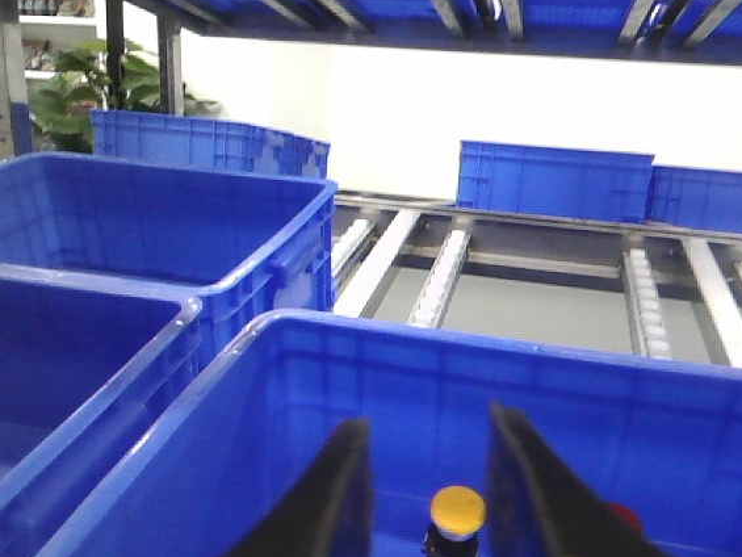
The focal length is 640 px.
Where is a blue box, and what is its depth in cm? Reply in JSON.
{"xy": [506, 178], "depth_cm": 148.5}
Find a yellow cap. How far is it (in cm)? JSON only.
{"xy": [456, 510], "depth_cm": 44.0}
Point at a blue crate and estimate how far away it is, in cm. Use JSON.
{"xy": [722, 456], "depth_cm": 46.8}
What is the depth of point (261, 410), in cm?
49.8
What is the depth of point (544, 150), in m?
1.460
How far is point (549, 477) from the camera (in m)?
0.088
